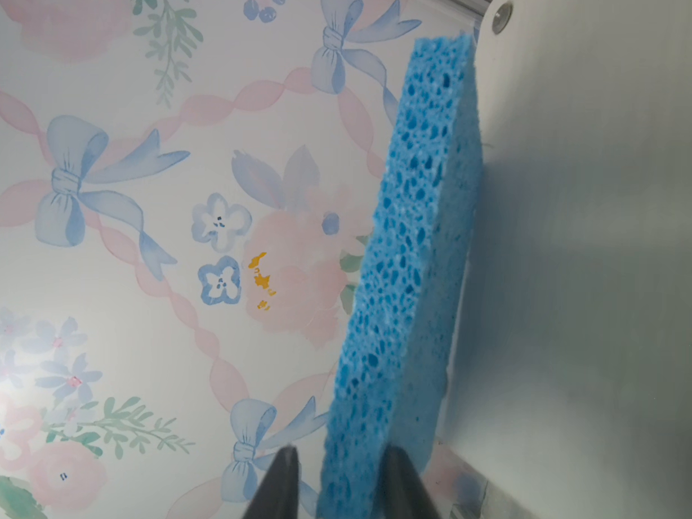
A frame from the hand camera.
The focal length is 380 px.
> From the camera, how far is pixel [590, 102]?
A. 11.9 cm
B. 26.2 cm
A
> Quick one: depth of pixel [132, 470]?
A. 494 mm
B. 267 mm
A
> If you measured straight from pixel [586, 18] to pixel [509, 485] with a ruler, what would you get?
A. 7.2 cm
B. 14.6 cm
B
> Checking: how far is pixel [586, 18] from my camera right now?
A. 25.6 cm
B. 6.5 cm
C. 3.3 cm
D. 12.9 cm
D
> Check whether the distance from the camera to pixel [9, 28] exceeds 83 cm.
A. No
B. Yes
A
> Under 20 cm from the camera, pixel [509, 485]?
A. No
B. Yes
B
